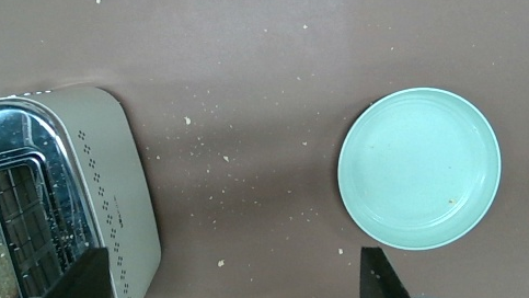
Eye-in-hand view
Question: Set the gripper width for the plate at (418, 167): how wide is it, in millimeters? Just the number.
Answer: 199

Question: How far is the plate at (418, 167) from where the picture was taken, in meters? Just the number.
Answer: 0.526

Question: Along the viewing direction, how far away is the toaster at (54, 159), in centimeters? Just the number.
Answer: 33.4

